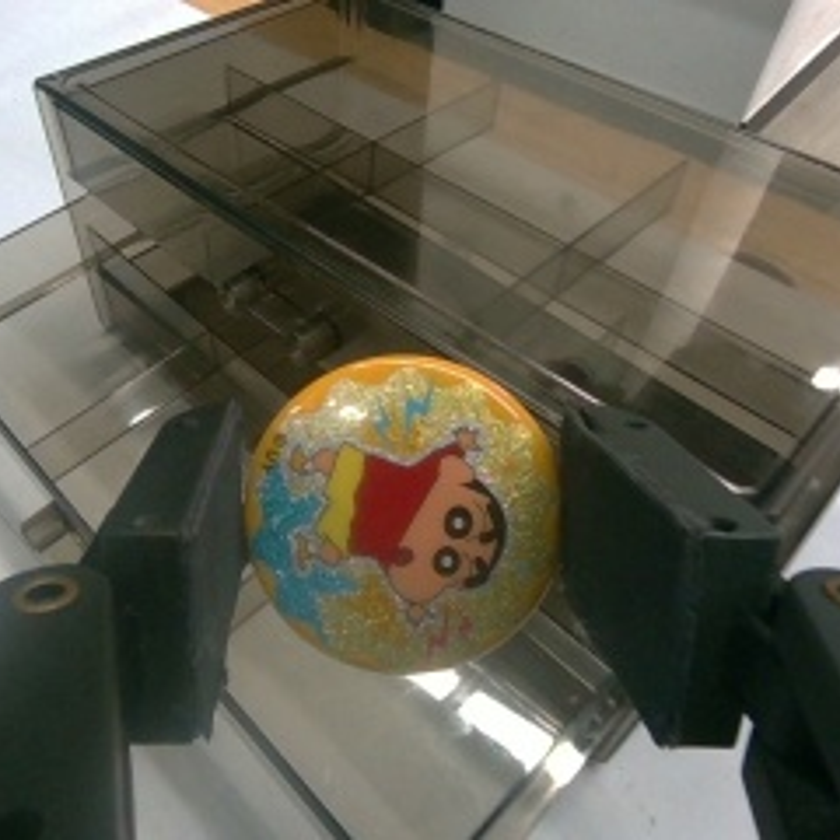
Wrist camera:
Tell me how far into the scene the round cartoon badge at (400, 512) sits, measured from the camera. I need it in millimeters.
I'd estimate 88 millimeters.
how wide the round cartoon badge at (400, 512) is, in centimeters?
Close to 3.7 centimeters.
